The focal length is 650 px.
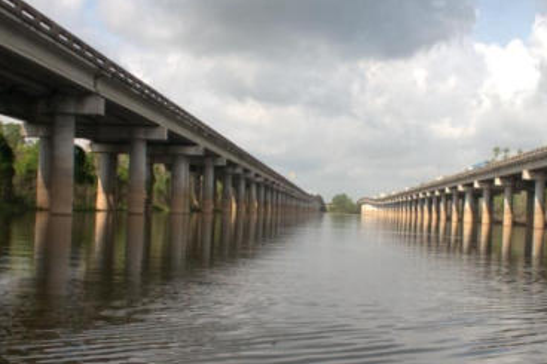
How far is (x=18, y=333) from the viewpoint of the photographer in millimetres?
8143

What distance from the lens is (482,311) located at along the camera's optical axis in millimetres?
11183

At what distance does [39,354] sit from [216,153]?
68.1m

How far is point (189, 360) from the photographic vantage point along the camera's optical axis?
23.1 feet

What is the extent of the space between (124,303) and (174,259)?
8555 millimetres

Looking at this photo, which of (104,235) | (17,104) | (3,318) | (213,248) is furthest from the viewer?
(17,104)

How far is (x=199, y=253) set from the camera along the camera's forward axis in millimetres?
21891

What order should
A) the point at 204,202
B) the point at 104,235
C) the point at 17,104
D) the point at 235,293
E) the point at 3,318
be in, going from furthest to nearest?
the point at 204,202 > the point at 17,104 > the point at 104,235 > the point at 235,293 > the point at 3,318

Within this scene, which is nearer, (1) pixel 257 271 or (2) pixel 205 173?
(1) pixel 257 271

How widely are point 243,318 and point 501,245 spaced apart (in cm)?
2914

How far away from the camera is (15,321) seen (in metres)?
8.88

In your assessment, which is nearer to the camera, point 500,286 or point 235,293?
point 235,293

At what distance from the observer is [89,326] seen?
874 centimetres

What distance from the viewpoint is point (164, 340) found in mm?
7964

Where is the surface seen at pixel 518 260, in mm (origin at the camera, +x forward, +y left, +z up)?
(24230, -9426, -3043)

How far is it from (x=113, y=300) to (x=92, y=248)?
11.0 meters

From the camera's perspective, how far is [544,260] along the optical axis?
24517 millimetres

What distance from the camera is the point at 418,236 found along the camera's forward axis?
152ft

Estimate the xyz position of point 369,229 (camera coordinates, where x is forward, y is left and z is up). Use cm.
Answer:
(6720, -1012, -502)

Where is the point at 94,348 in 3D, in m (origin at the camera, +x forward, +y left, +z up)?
(7.46, 2.01, -1.89)

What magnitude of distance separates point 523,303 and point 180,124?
49791 mm

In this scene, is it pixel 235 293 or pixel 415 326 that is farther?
pixel 235 293

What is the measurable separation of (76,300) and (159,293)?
1671 mm
